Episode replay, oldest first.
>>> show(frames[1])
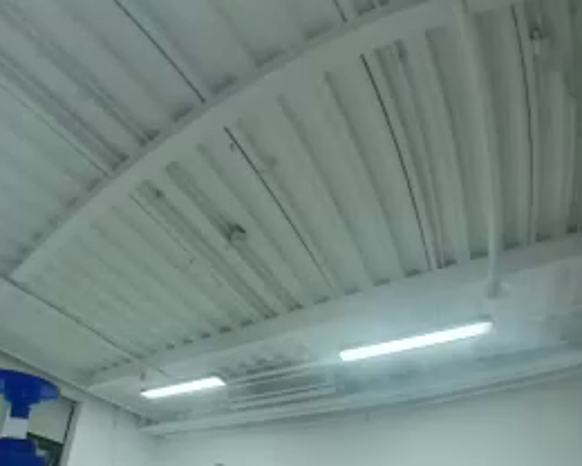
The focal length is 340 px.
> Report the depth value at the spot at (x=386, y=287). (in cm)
254cm
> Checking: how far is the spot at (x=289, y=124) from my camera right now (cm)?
179cm
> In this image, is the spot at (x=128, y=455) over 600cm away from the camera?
No
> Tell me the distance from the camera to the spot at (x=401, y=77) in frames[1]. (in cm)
167cm
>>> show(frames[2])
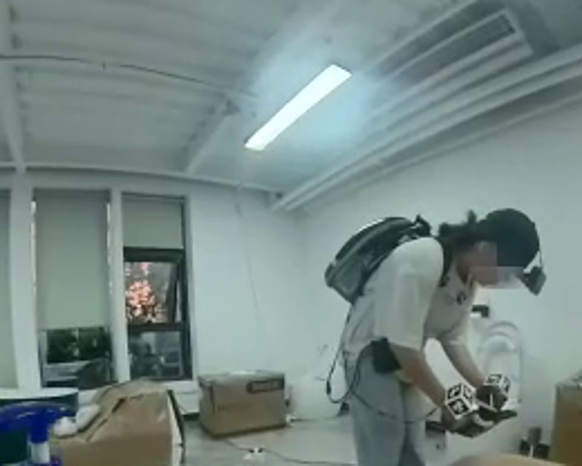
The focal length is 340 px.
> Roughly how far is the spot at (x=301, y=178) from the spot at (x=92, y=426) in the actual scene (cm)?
350cm
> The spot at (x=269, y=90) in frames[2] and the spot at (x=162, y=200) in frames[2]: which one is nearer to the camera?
The spot at (x=269, y=90) in frames[2]
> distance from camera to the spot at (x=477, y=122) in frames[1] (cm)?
180cm
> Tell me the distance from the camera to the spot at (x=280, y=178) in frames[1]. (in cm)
201cm
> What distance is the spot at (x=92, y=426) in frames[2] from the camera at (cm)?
132cm
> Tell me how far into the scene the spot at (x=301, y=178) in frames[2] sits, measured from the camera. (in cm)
424cm
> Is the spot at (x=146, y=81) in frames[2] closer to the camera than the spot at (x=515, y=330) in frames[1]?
Yes
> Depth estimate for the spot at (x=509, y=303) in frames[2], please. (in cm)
238cm
